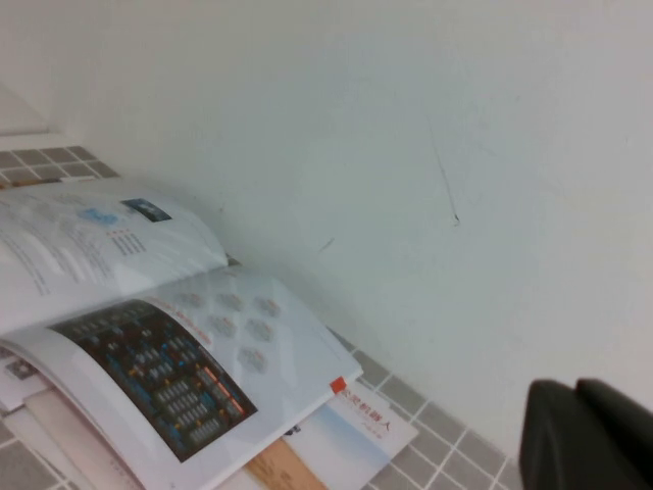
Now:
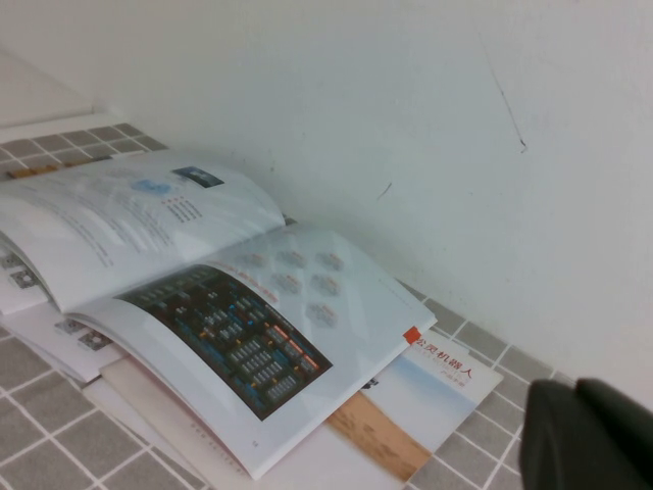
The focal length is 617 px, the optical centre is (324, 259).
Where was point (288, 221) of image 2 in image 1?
[231, 261]
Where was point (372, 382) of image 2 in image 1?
[295, 429]
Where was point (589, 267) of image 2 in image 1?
[505, 336]
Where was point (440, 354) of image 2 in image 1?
[362, 406]
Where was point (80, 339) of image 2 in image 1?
[7, 366]
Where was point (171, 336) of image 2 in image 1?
[100, 371]
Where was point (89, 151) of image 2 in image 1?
[39, 172]
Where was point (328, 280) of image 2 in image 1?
[263, 324]
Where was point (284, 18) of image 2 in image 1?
[245, 72]
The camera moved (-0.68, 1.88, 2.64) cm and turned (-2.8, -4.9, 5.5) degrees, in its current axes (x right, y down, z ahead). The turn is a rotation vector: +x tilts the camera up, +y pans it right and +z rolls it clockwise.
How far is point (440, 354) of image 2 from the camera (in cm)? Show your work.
In image 1: (362, 406)
Lens distortion: small
Without the rotation = (362, 406) rotated by (2.8, 4.9, -5.5) degrees = (427, 369)
Parallax in y = 369 - 354 = 15 px
Pixels from centre = 369 - 259 = 110 px
Depth = (focal length * move down - pixels from centre * move ahead) / parallax = (617 * 1.88 - 110 * 2.64) / 15 = (1159.96 - 290.4) / 15 = 869.56 / 15 = 58.0 cm
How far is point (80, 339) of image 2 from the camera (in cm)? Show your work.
In image 1: (7, 366)
Lens distortion: small
Without the rotation = (7, 366) rotated by (2.8, 4.9, -5.5) degrees = (83, 358)
Parallax in y = 358 - 339 = 19 px
Pixels from centre = 358 - 259 = 99 px
Depth = (focal length * move down - pixels from centre * move ahead) / parallax = (617 * 1.88 - 99 * 2.64) / 19 = (1159.96 - 261.36) / 19 = 898.6 / 19 = 47.3 cm
